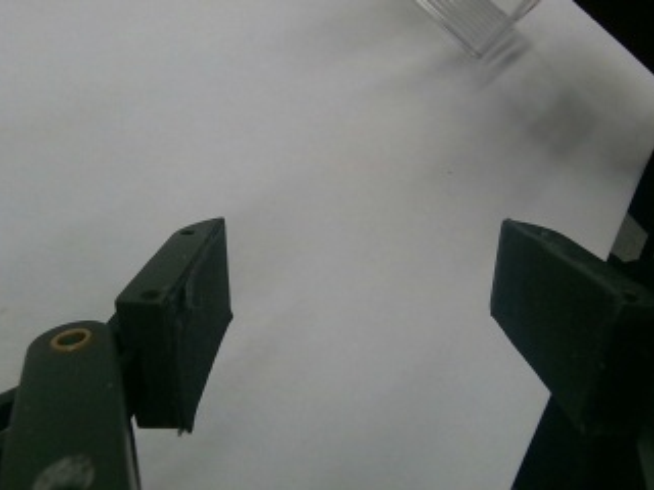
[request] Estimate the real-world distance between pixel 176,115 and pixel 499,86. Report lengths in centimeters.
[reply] 25.0 cm
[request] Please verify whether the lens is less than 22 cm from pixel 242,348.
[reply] yes
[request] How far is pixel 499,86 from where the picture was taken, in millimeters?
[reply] 340 mm
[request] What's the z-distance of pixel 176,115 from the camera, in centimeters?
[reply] 20.6 cm
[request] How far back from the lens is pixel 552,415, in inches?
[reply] 9.1 in
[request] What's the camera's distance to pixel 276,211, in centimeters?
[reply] 20.6 cm
